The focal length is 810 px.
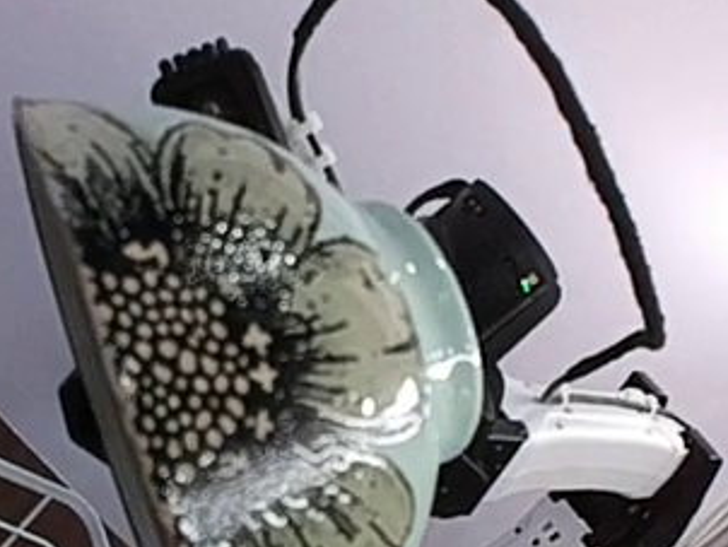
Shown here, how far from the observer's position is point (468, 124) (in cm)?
73.1

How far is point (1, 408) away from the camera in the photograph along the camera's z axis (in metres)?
0.731

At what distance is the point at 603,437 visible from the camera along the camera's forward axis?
0.454m

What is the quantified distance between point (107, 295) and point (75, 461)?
72.5 cm

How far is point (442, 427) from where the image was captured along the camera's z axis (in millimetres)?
123

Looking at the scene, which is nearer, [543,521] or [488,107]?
[543,521]

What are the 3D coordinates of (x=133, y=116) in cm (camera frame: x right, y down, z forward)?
(-3.1, -2.2, 10.6)

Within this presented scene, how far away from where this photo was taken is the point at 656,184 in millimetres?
751

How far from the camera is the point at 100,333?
85mm

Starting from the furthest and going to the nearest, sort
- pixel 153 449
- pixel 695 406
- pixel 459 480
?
1. pixel 695 406
2. pixel 459 480
3. pixel 153 449

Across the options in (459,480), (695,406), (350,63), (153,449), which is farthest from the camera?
(695,406)

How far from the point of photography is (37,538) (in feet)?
1.816

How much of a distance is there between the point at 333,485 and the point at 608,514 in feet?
1.647

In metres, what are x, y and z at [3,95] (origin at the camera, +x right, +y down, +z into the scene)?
(-0.327, -0.174, 0.691)

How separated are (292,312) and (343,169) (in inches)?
24.97

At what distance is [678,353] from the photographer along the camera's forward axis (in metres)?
0.777

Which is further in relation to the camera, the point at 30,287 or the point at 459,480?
the point at 30,287

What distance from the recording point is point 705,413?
0.790 metres

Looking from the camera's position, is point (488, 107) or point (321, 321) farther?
point (488, 107)

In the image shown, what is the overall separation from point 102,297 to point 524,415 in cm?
35.9

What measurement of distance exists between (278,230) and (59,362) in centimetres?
69.0

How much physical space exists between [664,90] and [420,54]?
0.237 metres

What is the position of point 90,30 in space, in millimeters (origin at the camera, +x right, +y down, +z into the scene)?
(-242, -227, 691)
